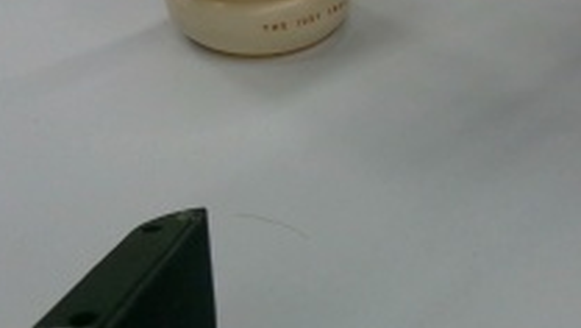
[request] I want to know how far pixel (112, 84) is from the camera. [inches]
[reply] 12 in
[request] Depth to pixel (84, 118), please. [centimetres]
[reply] 29 cm
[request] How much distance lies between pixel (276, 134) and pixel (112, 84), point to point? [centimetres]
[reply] 9 cm
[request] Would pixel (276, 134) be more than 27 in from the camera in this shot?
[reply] no
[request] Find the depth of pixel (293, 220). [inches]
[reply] 9 in
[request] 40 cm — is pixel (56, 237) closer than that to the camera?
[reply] yes
